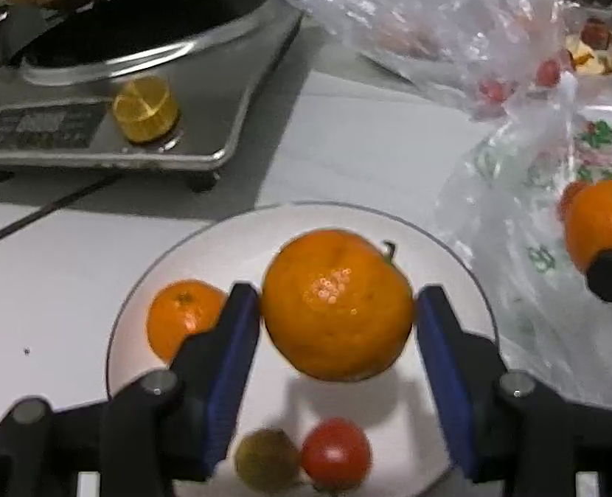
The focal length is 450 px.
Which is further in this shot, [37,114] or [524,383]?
[37,114]

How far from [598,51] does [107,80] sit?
0.542m

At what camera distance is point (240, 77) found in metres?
0.286

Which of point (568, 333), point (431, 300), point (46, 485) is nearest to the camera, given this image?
point (46, 485)

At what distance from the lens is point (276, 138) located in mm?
372

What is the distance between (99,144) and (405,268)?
20.5 cm

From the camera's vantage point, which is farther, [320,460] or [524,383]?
[320,460]

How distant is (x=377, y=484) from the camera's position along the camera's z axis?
16.2 cm

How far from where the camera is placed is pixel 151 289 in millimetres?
225

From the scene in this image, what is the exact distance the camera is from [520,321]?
8.52 inches

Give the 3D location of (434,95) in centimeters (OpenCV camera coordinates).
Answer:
(12.1, -14.2, 39.6)

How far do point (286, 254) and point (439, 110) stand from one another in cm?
32.2

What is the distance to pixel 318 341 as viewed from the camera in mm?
109

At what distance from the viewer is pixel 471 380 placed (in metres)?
0.082

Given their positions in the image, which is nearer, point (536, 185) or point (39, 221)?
point (536, 185)

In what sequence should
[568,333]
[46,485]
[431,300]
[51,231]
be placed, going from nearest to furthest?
1. [46,485]
2. [431,300]
3. [568,333]
4. [51,231]

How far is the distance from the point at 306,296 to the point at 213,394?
37 mm

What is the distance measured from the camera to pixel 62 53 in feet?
1.123

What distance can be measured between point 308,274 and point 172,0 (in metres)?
0.385

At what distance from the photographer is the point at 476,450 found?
2.73 inches

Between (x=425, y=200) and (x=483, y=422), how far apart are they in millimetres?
241

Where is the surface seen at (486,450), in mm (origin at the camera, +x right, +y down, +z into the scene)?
(30, 36, 69)

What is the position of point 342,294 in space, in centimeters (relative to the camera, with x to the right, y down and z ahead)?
(0.9, 1.1, 10.9)
